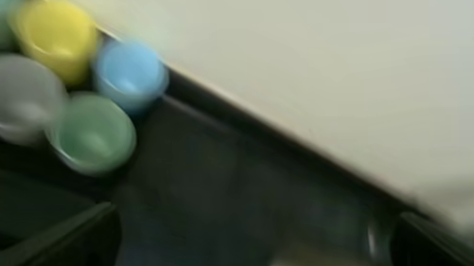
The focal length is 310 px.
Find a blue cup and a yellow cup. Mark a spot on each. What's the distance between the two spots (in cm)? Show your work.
Blue cup: at (131, 79), depth: about 36.4 cm
Yellow cup: at (54, 27), depth: about 33.2 cm
Offset in the image plane: about 8.9 cm
Depth offset = 36.4 - 33.2 = 3.2 cm
Straight-line distance = sqrt(offset in the image plane^2 + depth offset^2) = sqrt(8.9^2 + 3.2^2) = 9.5 cm
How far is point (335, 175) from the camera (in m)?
0.564
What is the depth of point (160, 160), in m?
0.422
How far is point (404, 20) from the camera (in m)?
0.301
